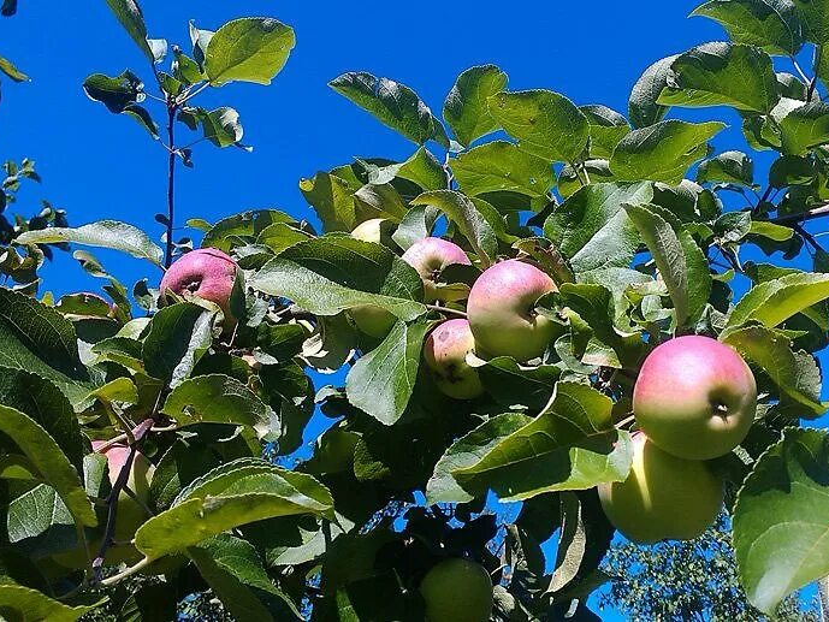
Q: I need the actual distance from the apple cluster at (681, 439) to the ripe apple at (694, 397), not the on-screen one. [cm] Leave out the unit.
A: 3.4
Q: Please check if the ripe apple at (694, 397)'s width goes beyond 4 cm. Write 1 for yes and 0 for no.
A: 1
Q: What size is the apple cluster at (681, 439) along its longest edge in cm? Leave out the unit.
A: 10.8
